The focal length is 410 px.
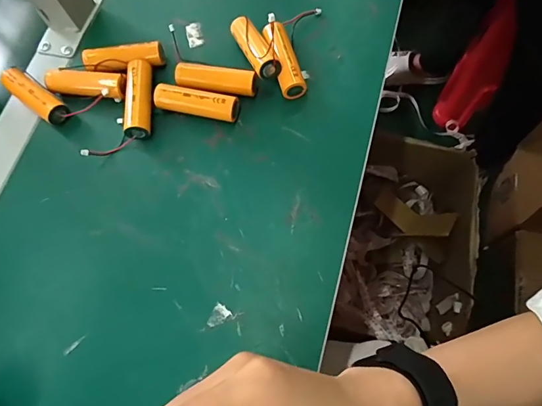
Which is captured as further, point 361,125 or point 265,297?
point 361,125

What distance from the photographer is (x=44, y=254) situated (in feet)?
1.104

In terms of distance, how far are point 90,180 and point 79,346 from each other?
0.137m

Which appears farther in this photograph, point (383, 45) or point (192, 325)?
point (383, 45)

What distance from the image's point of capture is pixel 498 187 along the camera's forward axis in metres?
0.955

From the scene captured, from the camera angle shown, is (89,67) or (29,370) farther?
(89,67)

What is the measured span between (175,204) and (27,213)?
12.5cm

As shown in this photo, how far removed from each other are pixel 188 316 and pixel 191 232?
0.214ft

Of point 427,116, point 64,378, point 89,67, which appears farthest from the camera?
point 427,116

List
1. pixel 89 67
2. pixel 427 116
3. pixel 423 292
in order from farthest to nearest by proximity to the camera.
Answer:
pixel 427 116
pixel 423 292
pixel 89 67

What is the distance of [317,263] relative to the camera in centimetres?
31.2

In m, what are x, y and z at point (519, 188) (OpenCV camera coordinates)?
(0.553, -0.033, 0.884)

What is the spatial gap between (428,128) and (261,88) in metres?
0.908

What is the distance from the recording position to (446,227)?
28.51 inches

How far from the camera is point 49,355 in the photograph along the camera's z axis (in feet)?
1.026

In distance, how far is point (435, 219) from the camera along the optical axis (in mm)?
765

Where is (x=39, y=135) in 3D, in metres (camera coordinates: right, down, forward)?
(-0.211, -0.062, 0.377)

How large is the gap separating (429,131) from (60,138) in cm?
101.4

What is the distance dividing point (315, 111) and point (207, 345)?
8.45 inches

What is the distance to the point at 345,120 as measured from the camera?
1.156ft

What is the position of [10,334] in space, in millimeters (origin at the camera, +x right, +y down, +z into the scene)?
(-200, 101, 320)

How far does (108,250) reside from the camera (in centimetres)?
33.4

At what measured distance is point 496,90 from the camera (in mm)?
896
